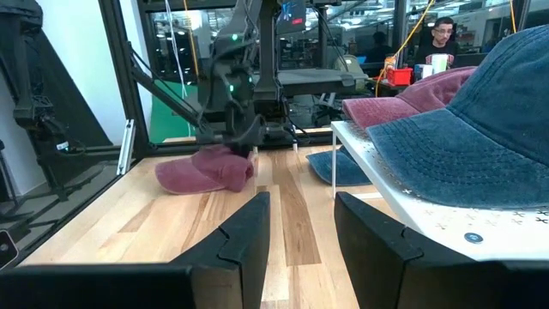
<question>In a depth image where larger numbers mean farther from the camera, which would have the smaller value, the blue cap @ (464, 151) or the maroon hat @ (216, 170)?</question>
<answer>the blue cap</answer>
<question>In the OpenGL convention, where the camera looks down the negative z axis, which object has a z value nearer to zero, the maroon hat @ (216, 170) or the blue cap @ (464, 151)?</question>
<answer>the blue cap</answer>
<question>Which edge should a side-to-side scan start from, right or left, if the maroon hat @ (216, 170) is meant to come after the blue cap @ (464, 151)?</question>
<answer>right</answer>
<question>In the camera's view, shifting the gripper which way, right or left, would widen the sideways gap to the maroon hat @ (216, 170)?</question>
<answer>right</answer>
